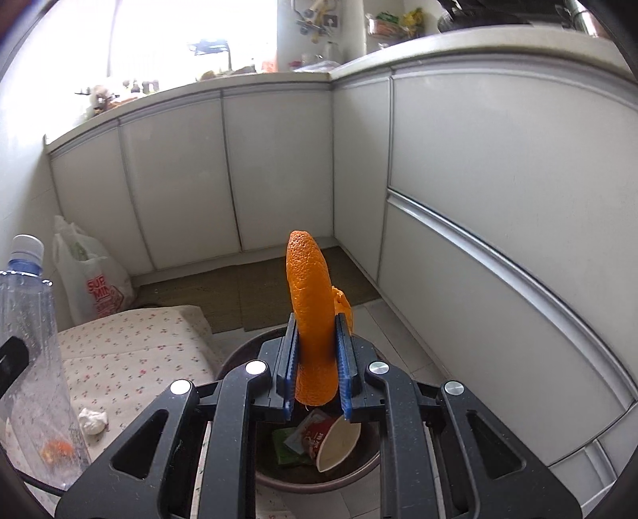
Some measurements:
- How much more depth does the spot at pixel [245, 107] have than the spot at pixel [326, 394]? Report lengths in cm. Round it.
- 59 cm farther.
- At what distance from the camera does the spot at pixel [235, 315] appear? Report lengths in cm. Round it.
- Maybe 79 cm.
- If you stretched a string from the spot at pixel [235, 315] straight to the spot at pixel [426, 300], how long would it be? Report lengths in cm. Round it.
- Looks like 60 cm.
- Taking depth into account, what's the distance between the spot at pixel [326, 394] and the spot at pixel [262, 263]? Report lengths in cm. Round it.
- roughly 97 cm
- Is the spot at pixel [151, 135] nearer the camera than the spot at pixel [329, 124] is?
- Yes
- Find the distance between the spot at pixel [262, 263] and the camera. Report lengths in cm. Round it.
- Its depth is about 105 cm.
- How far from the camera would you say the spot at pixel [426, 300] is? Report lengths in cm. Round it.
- Looks like 53 cm.
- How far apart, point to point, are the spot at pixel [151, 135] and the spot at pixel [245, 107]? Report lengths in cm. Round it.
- I'd say 35 cm.
